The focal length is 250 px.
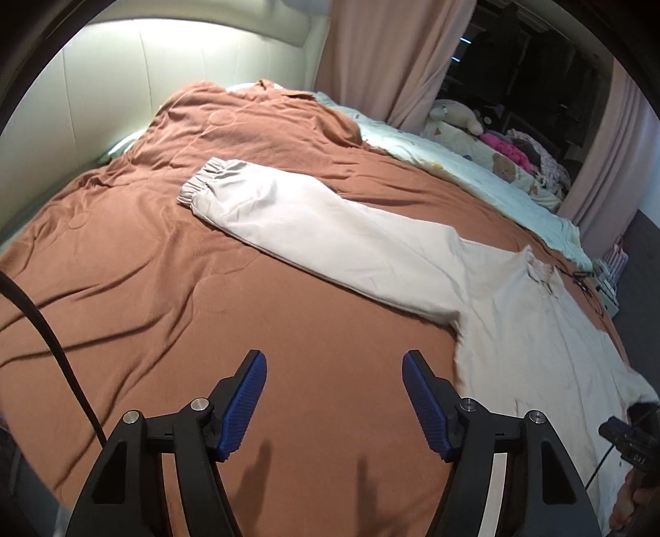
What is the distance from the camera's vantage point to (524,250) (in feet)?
1.49

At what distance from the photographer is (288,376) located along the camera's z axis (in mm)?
177

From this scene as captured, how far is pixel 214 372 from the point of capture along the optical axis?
0.532 feet

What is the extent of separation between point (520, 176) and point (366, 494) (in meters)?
1.60

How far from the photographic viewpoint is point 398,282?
268 mm

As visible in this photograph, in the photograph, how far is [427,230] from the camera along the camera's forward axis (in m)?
0.40

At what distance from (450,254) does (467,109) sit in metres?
1.21

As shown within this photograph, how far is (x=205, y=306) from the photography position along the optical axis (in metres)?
0.20

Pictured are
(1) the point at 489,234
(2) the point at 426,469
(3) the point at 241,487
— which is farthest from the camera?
(1) the point at 489,234

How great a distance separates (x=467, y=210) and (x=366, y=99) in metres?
0.92

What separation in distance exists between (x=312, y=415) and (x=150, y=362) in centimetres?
12.6

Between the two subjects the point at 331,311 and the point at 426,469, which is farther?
the point at 331,311

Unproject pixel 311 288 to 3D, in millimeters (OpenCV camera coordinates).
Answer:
(-18, 4, 245)

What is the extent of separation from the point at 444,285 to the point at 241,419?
27.2cm

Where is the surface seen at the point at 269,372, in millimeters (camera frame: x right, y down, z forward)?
(-44, 64, 176)

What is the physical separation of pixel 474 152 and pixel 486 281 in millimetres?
1164

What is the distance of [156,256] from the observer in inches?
8.48

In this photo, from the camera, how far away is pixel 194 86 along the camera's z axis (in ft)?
1.05

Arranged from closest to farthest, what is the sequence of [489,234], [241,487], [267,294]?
[241,487], [267,294], [489,234]

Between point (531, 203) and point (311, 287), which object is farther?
point (531, 203)

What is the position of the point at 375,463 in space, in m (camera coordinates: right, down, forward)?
(0.032, 0.125, 0.144)

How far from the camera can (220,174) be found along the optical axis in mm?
321

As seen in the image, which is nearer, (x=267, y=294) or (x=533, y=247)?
(x=267, y=294)
